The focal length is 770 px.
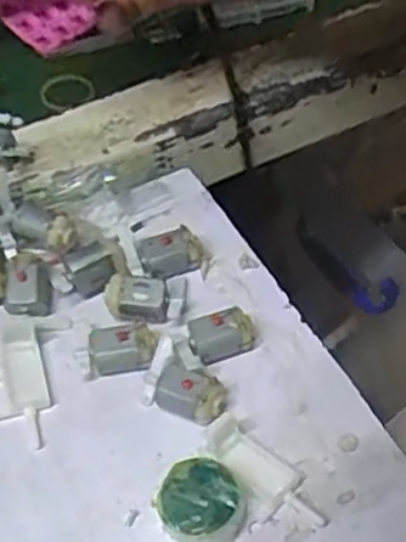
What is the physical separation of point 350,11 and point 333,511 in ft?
1.05

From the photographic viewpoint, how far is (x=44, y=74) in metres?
0.48

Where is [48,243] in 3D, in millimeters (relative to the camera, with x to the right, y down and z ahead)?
(-73, -11, 381)

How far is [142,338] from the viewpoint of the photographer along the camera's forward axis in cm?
33.8

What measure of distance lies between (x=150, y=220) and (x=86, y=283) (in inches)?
2.16

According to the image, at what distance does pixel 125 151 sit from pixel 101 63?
9.0 centimetres

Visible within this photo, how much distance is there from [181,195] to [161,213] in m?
0.02

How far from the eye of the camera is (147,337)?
340 millimetres

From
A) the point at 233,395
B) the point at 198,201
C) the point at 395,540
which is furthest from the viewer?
the point at 198,201

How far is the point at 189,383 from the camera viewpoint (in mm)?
321

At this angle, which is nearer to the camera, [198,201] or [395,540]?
[395,540]

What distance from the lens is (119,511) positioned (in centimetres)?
30.2

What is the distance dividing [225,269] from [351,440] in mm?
109

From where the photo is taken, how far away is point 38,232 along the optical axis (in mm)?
383

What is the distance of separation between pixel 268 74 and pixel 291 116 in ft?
0.09

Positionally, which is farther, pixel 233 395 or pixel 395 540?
pixel 233 395

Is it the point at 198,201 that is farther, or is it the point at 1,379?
the point at 198,201

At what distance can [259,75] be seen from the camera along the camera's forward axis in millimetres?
453

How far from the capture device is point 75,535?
29.8cm

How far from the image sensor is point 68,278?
0.37 meters

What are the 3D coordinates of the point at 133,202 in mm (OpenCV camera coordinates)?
(-35, -34, 411)

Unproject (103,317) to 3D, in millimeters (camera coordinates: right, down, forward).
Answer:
(-46, 23, 369)

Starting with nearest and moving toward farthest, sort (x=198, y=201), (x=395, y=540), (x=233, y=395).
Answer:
(x=395, y=540) < (x=233, y=395) < (x=198, y=201)
